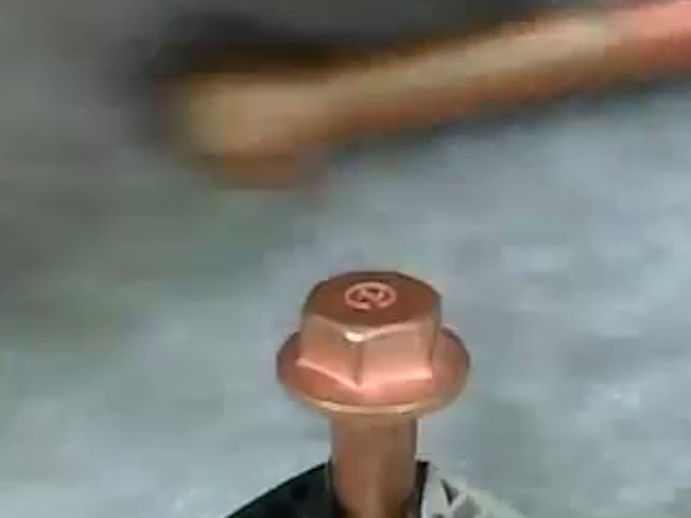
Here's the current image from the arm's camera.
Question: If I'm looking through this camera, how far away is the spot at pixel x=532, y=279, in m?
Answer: approx. 0.13 m

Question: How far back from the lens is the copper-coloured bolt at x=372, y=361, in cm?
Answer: approx. 10 cm

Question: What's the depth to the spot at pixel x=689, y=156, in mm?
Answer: approx. 117 mm

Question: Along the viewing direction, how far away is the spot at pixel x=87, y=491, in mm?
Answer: approx. 144 mm

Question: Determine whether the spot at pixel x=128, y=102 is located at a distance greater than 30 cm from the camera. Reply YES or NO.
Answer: NO

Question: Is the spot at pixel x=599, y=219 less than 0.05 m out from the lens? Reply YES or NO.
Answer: NO

